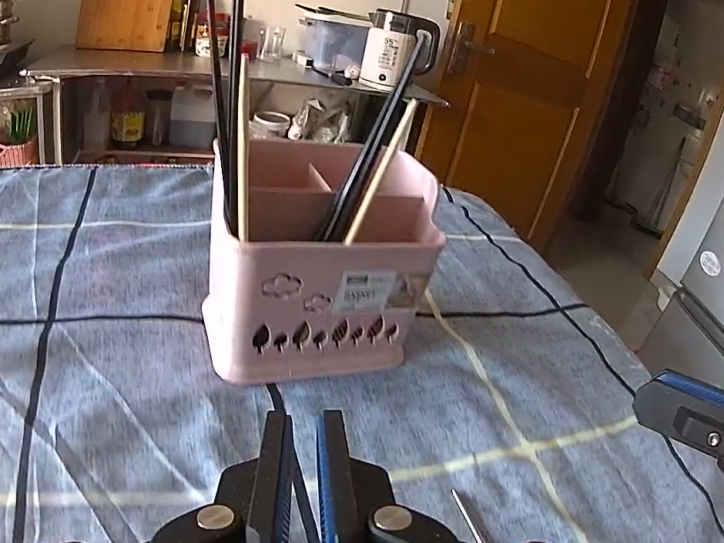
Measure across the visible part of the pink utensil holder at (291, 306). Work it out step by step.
Physical size ≈ 17.0 cm
Edge pixels: (317, 375), (332, 145)
Apparent size = √((332 − 317)² + (375 − 145)²) = 230 px
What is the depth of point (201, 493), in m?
0.24
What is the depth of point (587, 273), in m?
2.27
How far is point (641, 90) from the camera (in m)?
2.45
